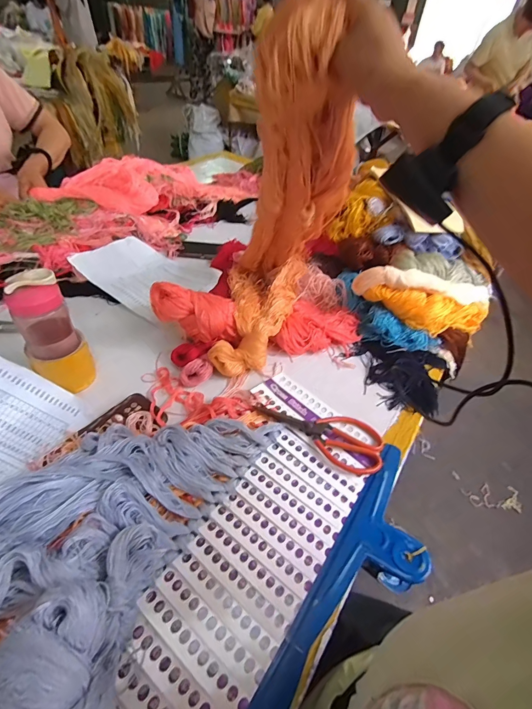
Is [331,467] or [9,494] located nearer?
[9,494]

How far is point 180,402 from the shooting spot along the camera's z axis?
562 mm

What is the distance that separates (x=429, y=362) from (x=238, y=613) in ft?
1.780

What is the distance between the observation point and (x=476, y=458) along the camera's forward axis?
1290 millimetres

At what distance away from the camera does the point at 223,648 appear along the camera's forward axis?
345 millimetres

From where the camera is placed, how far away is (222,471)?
0.463m

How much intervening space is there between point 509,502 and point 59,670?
4.469ft

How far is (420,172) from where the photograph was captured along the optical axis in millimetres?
307

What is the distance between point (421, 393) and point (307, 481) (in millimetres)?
274

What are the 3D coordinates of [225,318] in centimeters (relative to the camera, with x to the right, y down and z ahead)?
(-6.9, -6.1, 60.7)

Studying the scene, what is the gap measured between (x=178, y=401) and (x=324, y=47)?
18.79 inches

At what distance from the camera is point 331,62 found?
0.345m

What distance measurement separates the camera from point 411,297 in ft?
2.149

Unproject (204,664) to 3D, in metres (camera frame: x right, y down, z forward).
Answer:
(-0.060, 0.307, 0.335)

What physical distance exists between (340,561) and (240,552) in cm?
12.1

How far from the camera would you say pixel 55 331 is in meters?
0.508

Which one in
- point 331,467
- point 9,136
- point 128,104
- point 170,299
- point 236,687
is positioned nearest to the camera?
point 236,687

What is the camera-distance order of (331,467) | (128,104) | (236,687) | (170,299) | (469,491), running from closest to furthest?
(236,687), (331,467), (170,299), (469,491), (128,104)

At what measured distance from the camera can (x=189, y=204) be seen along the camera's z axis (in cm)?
102.9

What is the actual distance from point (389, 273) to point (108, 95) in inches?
83.76

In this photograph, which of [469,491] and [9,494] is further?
[469,491]

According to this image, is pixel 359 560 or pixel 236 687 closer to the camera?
pixel 236 687

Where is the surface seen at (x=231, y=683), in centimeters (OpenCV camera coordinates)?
(-3.3, 31.9, 32.8)
